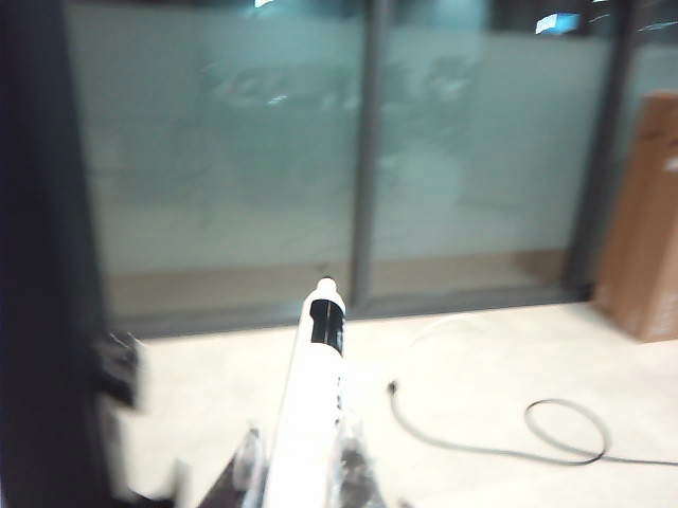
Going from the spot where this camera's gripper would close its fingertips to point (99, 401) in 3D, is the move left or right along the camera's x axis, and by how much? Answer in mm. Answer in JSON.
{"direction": "left", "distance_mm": 62}

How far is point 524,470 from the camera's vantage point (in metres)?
1.324

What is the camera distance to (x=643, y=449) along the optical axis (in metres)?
1.428

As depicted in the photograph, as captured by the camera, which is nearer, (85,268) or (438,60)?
(85,268)

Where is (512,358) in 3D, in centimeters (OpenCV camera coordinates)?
(65.1, 41.2, 188.3)

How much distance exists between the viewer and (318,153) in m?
1.763

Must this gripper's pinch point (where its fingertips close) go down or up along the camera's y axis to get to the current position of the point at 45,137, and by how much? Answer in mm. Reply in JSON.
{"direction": "up", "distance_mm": 63}

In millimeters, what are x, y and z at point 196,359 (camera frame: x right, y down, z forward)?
(-529, 380, 1718)

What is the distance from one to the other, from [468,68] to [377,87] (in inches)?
14.78

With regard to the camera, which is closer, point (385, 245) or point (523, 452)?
point (523, 452)

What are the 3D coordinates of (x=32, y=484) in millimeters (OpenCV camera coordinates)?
(-92, 68, 141)

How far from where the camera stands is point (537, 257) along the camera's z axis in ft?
7.370

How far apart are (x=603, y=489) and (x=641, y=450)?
0.246 meters

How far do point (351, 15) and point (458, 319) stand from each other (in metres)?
1.314

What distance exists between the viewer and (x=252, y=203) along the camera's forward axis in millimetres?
1757

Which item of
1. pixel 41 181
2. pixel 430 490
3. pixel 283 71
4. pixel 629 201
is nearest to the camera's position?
pixel 41 181

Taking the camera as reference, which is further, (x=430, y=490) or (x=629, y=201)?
(x=629, y=201)

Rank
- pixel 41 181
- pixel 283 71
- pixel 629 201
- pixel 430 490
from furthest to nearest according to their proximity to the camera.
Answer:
pixel 629 201 → pixel 283 71 → pixel 430 490 → pixel 41 181

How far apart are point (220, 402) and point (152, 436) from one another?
0.717 feet

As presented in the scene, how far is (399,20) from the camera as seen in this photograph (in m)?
1.672

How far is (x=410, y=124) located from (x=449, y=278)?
715mm

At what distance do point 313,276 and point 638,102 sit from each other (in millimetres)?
1527

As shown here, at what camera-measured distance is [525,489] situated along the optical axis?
125.8cm

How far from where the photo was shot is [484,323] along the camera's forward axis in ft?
7.038

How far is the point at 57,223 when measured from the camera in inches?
4.56

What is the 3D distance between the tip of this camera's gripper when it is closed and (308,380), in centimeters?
2.3

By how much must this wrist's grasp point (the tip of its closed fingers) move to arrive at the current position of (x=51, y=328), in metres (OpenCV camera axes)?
(-0.067, -0.018, 0.029)
